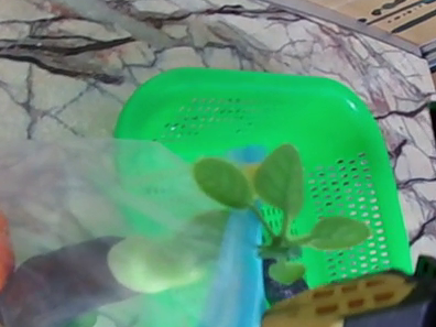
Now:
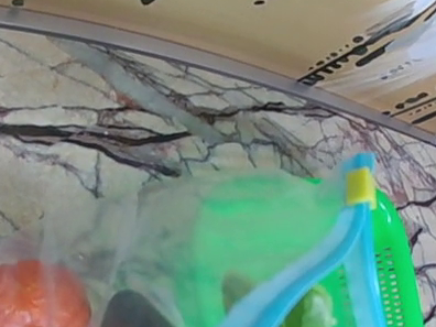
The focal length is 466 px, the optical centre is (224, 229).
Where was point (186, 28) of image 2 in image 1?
out of view
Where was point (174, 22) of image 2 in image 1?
out of view
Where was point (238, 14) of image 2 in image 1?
out of view
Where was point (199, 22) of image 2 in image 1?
out of view
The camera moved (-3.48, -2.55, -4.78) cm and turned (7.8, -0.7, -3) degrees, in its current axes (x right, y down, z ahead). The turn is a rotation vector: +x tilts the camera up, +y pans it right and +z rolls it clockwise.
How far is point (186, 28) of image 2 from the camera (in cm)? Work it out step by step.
Match in image 1: out of view, so can't triangulate
Estimated depth ≈ 45.9 cm
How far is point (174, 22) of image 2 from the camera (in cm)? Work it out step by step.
Match in image 1: out of view, so can't triangulate
Estimated depth ≈ 44.7 cm
